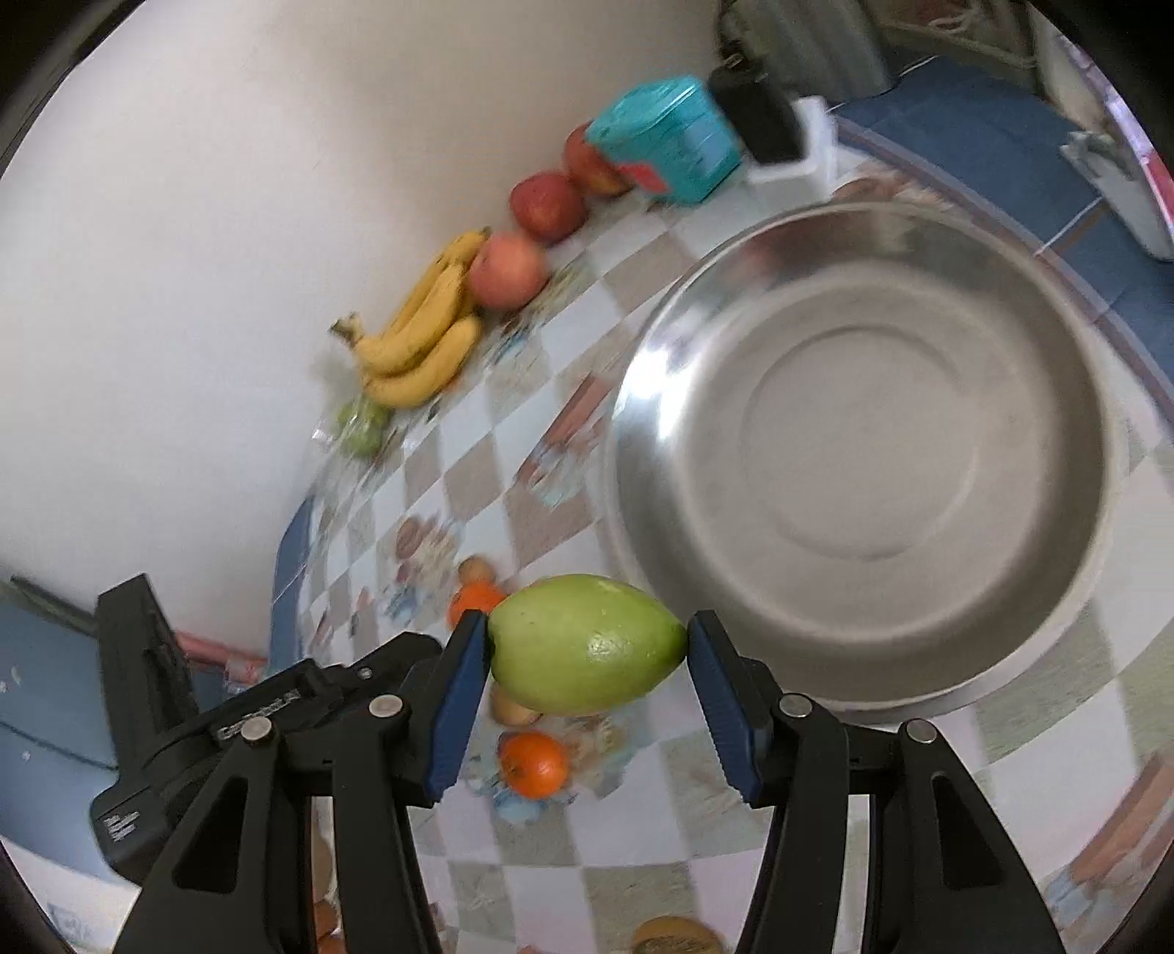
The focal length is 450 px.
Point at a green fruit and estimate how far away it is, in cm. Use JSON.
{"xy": [580, 643], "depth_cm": 10.7}
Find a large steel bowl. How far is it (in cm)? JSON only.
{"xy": [862, 452], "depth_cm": 16.6}
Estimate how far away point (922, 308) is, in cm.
15.5
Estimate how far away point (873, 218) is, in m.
0.153
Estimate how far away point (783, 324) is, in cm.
20.6
